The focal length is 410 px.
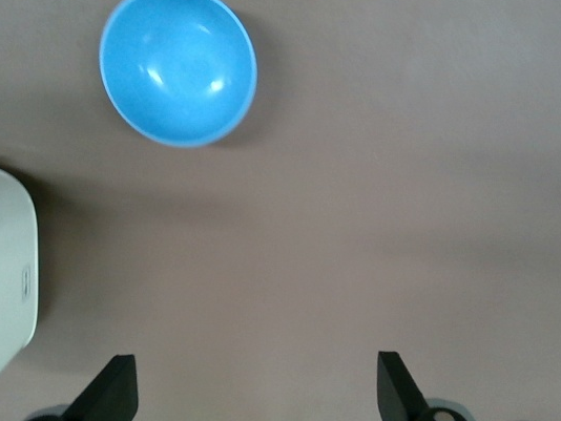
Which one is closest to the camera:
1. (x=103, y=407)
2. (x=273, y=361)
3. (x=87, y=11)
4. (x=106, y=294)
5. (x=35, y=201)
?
(x=103, y=407)

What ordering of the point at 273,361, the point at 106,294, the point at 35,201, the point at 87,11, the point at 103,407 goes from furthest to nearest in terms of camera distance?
the point at 273,361 → the point at 106,294 → the point at 35,201 → the point at 87,11 → the point at 103,407

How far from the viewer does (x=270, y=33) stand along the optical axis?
39.9 cm

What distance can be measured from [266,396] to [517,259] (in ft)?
1.216

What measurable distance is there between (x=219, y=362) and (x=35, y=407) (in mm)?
259

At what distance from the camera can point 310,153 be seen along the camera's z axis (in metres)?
0.441

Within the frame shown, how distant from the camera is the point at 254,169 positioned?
0.445 meters

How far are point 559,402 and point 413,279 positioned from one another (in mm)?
315

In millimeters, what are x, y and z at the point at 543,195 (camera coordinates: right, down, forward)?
(307, -17, 468)

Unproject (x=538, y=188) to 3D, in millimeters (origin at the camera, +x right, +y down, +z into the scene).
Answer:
(299, -26, 464)

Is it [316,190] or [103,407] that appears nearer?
[103,407]

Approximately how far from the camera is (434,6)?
39.5 centimetres

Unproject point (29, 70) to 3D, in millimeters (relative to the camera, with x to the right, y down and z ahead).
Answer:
(-249, -139, 402)

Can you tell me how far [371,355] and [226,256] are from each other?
0.237 m

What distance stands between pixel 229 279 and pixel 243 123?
0.187 meters

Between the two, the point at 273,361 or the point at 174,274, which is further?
the point at 273,361

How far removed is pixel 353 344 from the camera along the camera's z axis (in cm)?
53.1

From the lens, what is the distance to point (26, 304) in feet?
1.470

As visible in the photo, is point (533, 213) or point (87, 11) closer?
point (87, 11)

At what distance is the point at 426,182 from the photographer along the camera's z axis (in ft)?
1.498

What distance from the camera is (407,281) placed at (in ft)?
1.642

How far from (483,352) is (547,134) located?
0.961 ft

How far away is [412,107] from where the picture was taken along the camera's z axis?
0.428m
